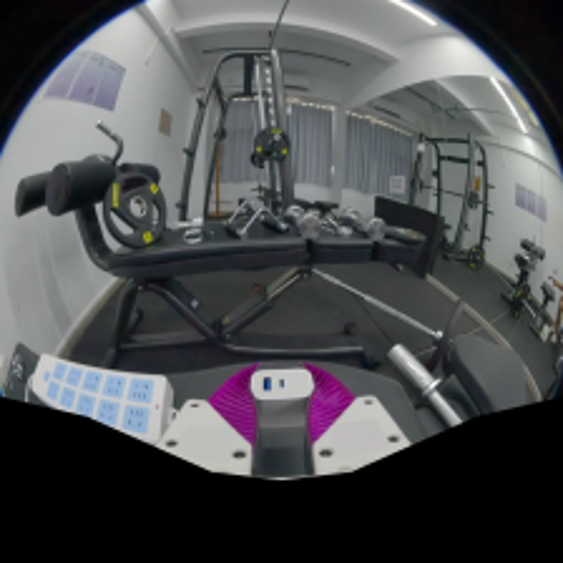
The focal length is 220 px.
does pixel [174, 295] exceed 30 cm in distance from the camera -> yes
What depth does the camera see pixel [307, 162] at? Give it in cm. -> Depth: 391.5 cm.
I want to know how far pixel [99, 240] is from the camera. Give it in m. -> Close to 0.625 m.
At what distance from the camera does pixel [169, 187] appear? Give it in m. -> 2.568 m from the camera.
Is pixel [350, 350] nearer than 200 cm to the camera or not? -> yes
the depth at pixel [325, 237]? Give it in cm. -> Estimated at 68.8 cm.
